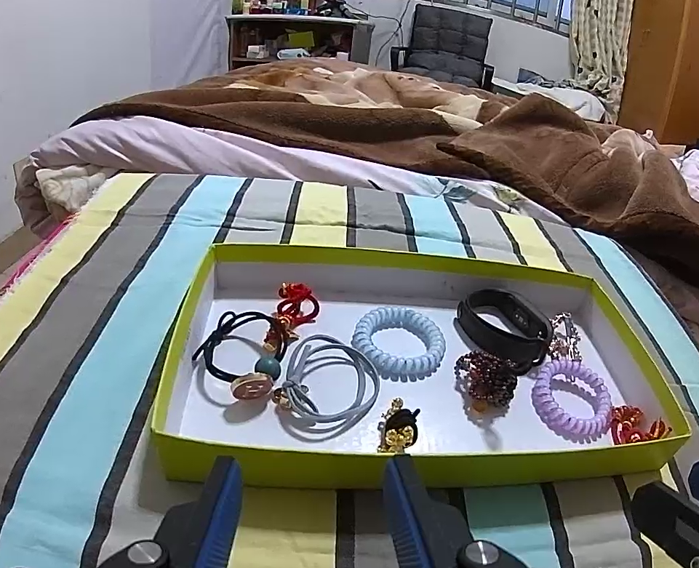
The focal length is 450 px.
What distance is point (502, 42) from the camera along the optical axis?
2248 mm

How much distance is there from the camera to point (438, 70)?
2256 millimetres

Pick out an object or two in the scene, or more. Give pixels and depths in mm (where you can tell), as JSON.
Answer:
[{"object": "black wristband", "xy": [503, 324]}, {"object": "light blue coil tie", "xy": [399, 340]}, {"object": "flat green box", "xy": [317, 470], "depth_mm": 166}, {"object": "purple coil tie", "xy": [570, 398]}, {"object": "dark bead bracelet", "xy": [485, 376]}, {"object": "red knot charm", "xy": [296, 303], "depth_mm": 265}]

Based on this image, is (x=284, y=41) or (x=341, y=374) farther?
(x=284, y=41)

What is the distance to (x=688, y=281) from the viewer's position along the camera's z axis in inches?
21.67

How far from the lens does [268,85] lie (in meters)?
0.948

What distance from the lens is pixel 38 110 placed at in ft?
3.633

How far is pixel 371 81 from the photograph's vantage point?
3.908ft

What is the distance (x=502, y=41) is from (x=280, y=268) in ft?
8.555

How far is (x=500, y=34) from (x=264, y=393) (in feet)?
8.865

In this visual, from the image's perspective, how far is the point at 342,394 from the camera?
22.5cm

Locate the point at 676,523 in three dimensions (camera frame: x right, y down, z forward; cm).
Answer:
(10.9, 7.0, 10.0)

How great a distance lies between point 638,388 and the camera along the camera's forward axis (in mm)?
243

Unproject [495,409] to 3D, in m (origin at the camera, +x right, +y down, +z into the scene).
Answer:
(0.081, 0.066, 0.229)

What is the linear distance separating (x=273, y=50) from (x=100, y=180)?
81.81 inches

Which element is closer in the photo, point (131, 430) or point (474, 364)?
point (131, 430)

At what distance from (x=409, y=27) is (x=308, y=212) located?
2496 millimetres

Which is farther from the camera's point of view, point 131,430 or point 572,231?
point 572,231
